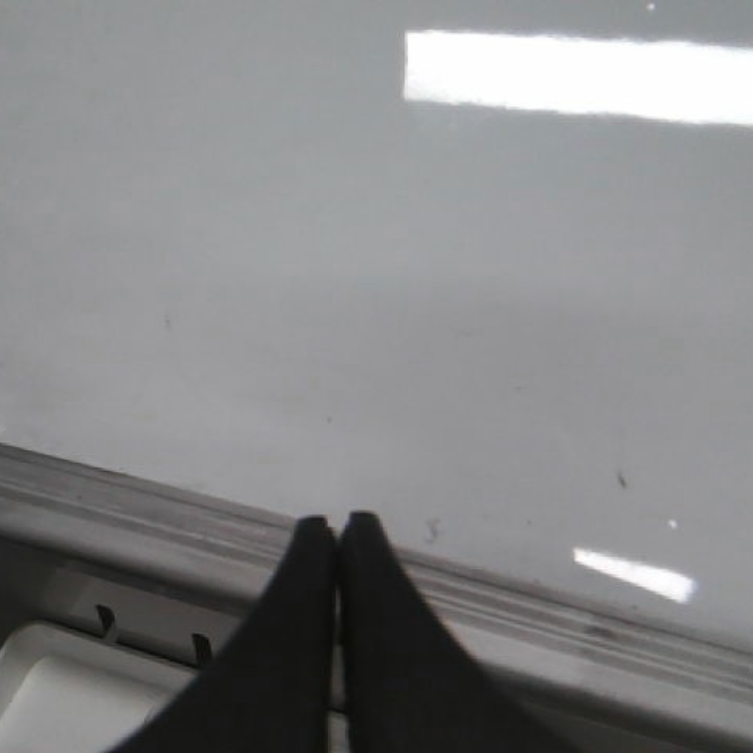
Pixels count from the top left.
[request] vertical offset, wrist-cam image, gripper line to the pale slotted ledge
I need it in millimeters. Just the number. Positive means up.
[reply] -35
[request] Gripper needs to go left or right to reach the pale slotted ledge?
[reply] right
